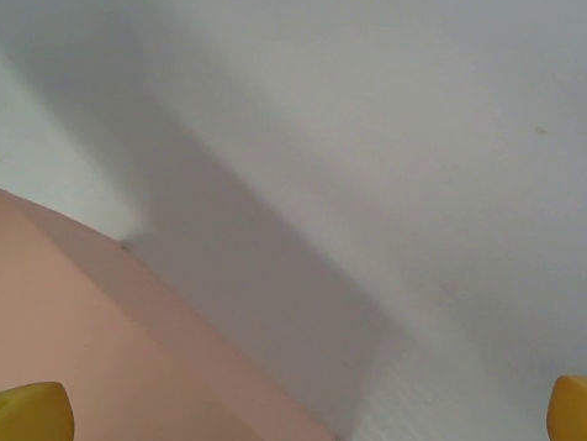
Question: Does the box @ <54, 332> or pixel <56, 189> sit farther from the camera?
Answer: pixel <56, 189>

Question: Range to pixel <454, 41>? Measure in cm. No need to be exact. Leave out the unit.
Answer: 25

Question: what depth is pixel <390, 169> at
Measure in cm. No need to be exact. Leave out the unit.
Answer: 24

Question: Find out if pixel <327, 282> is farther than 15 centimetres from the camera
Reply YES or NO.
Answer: YES

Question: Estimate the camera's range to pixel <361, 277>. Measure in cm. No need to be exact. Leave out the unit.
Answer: 23

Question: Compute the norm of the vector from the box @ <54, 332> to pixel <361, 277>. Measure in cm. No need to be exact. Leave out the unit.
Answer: 13

